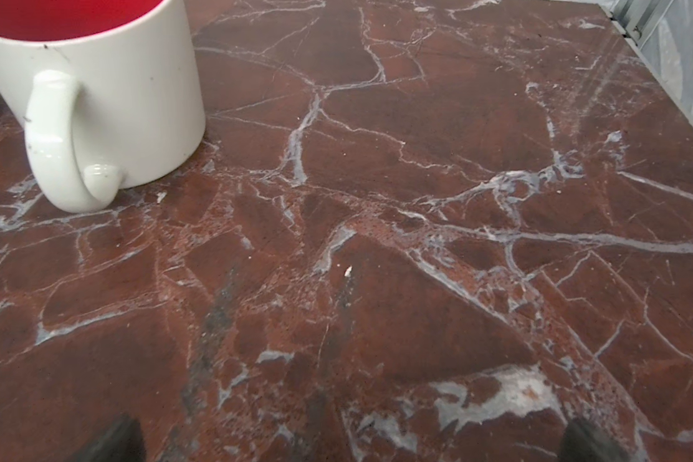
distance from camera to the red-lined mug near (98,78)?
A: 77.9 cm
B: 16.5 cm
C: 35.8 cm
D: 7.6 cm
B

Across and up/down, how far is the red-lined mug near (98,78) from where the TCP is pointing?
A: left: 9.4 cm, up: 5.2 cm
B: left: 9.4 cm, down: 5.2 cm
C: right: 9.4 cm, down: 5.2 cm
D: right: 9.4 cm, up: 5.2 cm
A

